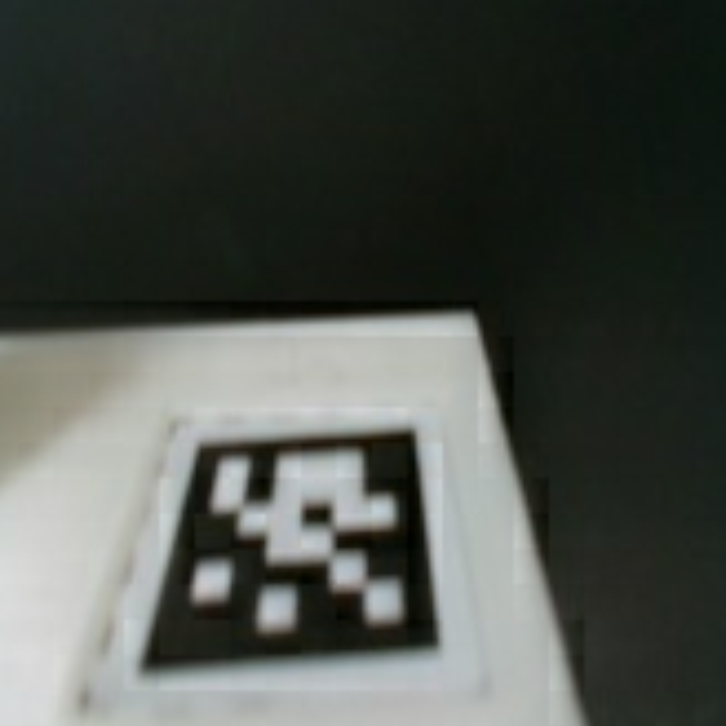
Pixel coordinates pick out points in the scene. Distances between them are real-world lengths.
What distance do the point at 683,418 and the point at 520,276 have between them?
1.09 inches

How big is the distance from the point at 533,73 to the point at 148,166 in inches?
2.10

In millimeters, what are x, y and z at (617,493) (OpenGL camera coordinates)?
(39, -11, -105)

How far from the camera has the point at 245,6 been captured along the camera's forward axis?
95 millimetres

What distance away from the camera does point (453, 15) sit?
9.4 cm

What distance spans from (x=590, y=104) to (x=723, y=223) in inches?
0.85

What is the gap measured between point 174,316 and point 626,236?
6.5 centimetres

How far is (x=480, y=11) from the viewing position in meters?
0.094

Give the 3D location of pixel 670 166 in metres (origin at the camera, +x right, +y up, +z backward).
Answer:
(0.043, 0.015, -0.097)

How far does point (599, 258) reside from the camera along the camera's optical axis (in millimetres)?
99

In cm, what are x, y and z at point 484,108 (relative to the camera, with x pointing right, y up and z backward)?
(1.7, 2.0, -9.6)

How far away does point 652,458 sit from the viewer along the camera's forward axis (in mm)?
104

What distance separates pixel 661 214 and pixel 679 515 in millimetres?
27

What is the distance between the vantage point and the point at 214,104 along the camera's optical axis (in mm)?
97

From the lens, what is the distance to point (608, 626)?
0.109m

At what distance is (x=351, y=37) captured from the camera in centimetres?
9.5

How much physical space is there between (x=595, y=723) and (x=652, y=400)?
3.2cm

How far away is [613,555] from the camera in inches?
4.21
